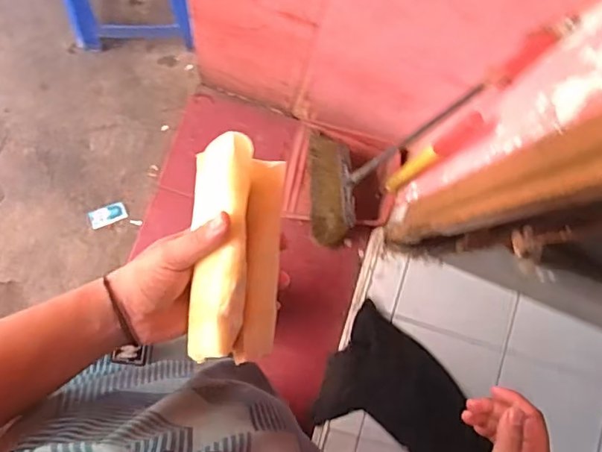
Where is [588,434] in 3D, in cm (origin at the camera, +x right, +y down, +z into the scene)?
(74.7, 54.0, 140.9)

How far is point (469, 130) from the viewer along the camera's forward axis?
90.0 centimetres

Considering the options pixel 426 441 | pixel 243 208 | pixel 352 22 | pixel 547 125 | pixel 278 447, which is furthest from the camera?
pixel 426 441

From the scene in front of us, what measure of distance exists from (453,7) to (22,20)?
1.200m

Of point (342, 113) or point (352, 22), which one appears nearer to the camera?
point (352, 22)

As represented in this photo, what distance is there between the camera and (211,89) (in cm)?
143.5

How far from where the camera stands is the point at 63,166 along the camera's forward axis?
1465 millimetres

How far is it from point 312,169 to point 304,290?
318mm

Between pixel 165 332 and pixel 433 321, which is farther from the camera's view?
pixel 433 321

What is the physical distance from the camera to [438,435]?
4.060 feet

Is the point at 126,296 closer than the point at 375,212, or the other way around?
the point at 126,296

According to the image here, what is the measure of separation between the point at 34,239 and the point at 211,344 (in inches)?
49.00

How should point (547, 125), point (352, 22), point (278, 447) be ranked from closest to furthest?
point (278, 447)
point (547, 125)
point (352, 22)

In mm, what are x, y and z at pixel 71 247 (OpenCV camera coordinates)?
(-620, 57, 1465)

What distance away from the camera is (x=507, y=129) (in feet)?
2.886

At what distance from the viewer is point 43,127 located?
1464 mm

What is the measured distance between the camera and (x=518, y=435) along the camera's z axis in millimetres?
449

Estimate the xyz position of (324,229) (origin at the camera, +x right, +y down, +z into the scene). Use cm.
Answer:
(6.0, 0.9, 138.2)

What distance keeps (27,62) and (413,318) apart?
1227mm

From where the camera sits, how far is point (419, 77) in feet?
3.496

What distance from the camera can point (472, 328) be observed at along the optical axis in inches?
54.88

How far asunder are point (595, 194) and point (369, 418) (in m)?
0.868

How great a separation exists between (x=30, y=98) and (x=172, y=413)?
134.8 centimetres
